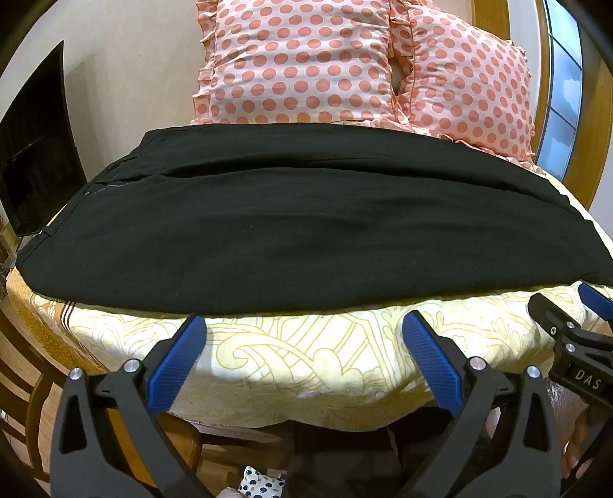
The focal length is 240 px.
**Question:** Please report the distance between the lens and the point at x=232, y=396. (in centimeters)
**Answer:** about 10.2 centimeters

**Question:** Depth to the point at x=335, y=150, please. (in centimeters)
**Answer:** about 26.0 centimeters

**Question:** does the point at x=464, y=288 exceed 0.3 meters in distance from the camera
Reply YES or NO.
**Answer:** NO

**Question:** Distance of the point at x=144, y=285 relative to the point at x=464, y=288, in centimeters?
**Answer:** about 19.0 centimeters

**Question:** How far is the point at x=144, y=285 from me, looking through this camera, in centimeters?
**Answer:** about 11.5 centimeters

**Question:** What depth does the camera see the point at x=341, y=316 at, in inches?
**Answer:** about 4.4 inches

